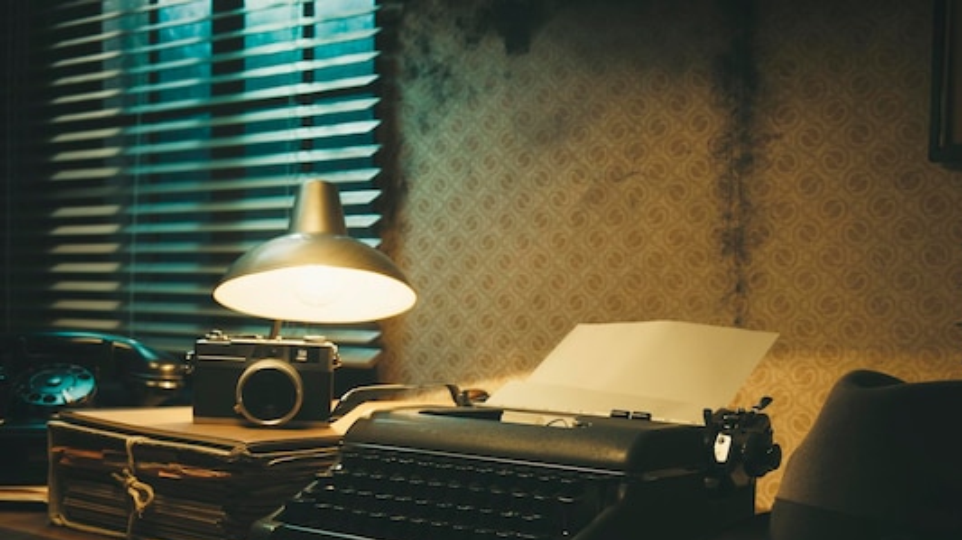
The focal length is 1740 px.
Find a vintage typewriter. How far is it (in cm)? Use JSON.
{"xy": [511, 508], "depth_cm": 121.6}
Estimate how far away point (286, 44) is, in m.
1.841
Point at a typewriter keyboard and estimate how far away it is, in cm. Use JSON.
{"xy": [444, 510], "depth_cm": 123.2}
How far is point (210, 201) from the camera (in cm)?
196.7
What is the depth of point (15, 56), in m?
2.170
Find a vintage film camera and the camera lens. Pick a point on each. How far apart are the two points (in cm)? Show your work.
Vintage film camera: at (264, 380), depth ≈ 147.0 cm
Camera lens: at (268, 392), depth ≈ 147.1 cm
Offset in the image plane ≈ 1.1 cm
Depth offset = 147.1 - 147.0 = 0.1 cm
Distance = √(offset in the image plane² + depth offset²) = √(1.1² + 0.1²) = 1.1 cm
